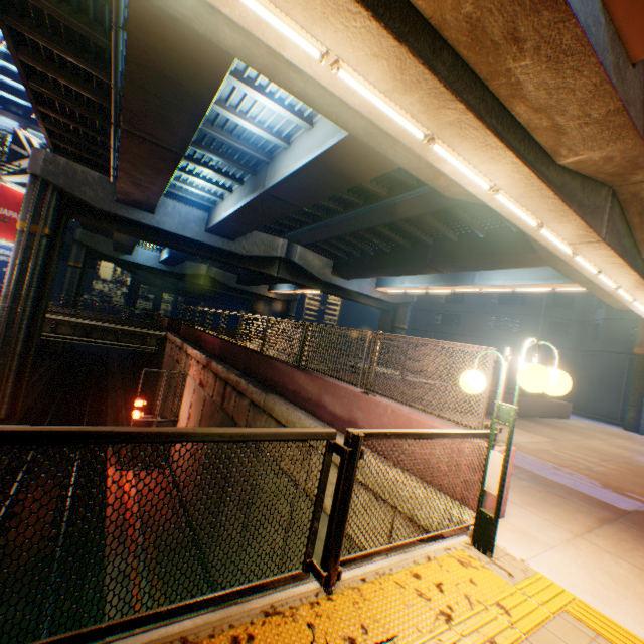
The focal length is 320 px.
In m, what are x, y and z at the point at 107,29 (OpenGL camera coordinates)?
(-6.07, 8.26, -9.10)

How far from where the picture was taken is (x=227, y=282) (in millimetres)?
50031

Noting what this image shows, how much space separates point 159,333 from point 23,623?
1746cm

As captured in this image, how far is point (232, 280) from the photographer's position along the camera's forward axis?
165 feet

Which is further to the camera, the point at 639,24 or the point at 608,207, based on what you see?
the point at 608,207

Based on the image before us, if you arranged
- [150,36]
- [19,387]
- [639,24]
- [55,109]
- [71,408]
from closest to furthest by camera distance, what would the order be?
[639,24], [150,36], [55,109], [19,387], [71,408]

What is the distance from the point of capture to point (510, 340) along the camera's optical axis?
3559 cm

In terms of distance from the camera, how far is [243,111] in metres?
11.6

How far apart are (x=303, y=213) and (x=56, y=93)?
41.1 ft

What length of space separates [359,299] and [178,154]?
22.9m

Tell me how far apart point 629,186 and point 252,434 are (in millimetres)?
12366

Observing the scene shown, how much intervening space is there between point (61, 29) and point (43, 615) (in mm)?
17071

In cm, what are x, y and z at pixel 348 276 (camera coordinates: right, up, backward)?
(238, 408, -2869)

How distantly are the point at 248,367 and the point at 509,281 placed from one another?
18.5m

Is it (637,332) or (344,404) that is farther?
(637,332)

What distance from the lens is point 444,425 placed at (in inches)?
191

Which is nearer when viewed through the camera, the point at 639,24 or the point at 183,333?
the point at 639,24

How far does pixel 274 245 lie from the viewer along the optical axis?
25812mm

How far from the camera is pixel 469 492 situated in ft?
13.9

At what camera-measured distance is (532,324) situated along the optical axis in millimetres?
34062

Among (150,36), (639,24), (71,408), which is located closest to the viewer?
(639,24)

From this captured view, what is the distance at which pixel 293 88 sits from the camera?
6672 millimetres

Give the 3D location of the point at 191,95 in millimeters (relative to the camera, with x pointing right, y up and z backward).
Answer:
(-3560, 6199, -8797)
